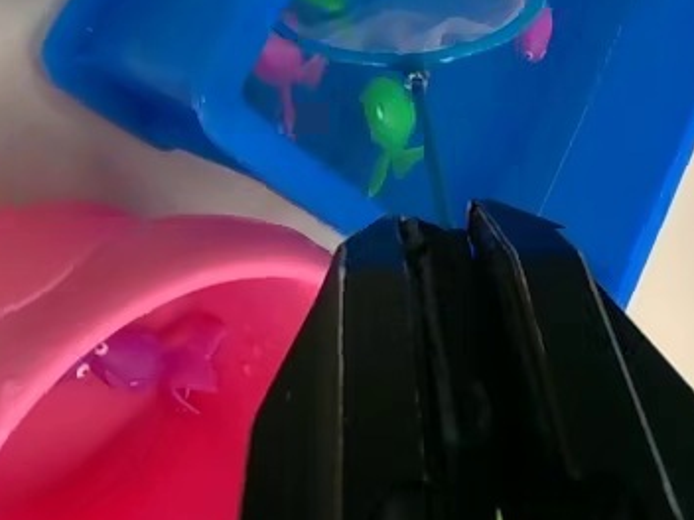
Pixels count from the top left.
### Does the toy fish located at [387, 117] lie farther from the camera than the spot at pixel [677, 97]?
no

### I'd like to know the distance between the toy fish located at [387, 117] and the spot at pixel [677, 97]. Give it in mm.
116 millimetres

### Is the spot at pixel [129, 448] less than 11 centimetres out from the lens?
no

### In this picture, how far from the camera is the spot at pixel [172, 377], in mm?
214 millimetres

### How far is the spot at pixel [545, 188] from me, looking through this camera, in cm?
28.5 centimetres

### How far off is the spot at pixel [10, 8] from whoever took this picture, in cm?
17.8 centimetres

